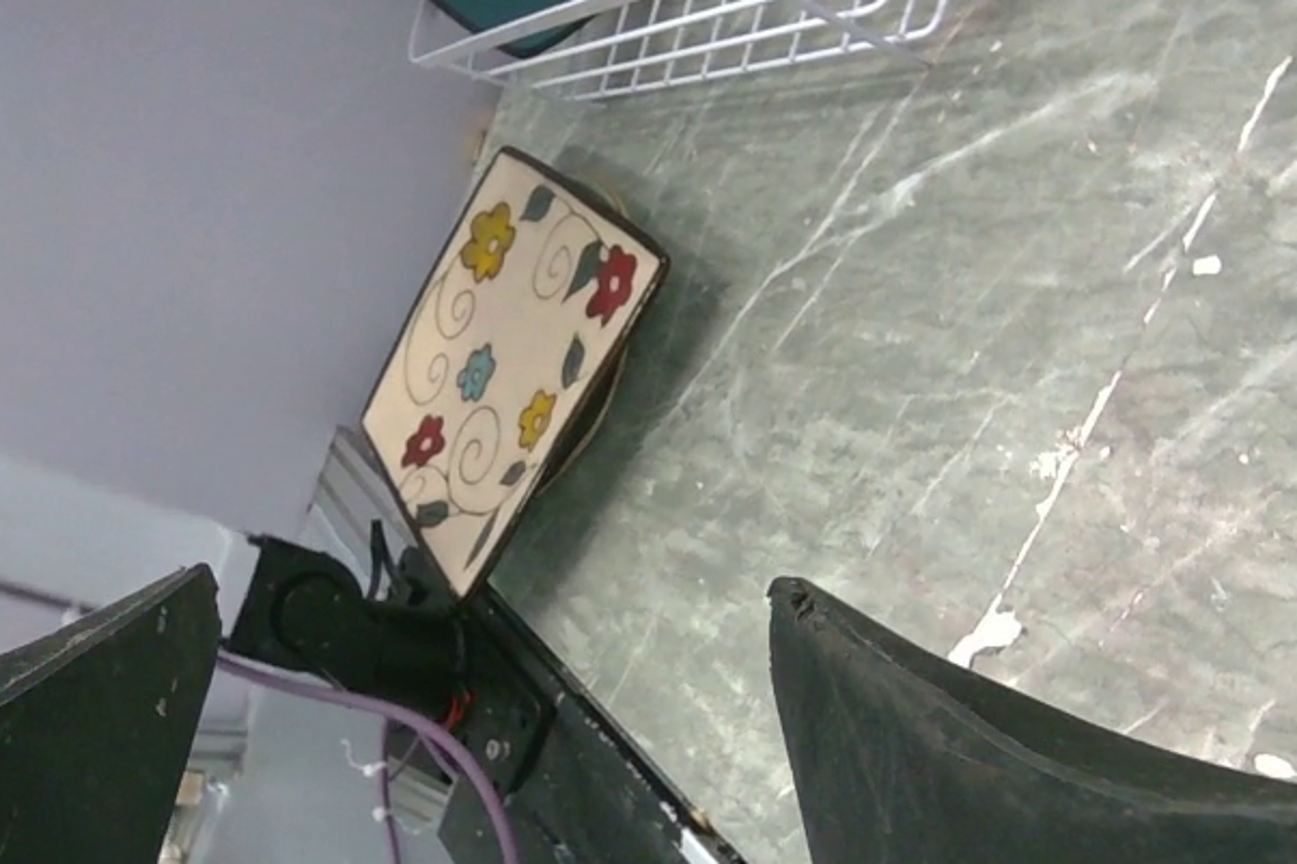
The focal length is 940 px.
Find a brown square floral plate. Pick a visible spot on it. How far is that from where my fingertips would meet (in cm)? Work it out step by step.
Where the fingertips would meet: pixel (486, 591), depth ≈ 14.9 cm
Brown square floral plate: pixel (548, 274), depth ≈ 52.0 cm
Forward = object depth - fingertip depth = 52.0 - 14.9 = 37.1 cm
Right of the fingertips ≈ 2.0 cm
Down from the fingertips ≈ -12.9 cm
Straight-line distance = √(forward² + right² + down²) = √(37.1² + 2.0² + (-12.9)²) = 39.3 cm
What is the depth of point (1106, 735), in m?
0.083
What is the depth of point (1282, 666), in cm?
23.9
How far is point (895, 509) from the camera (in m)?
0.344
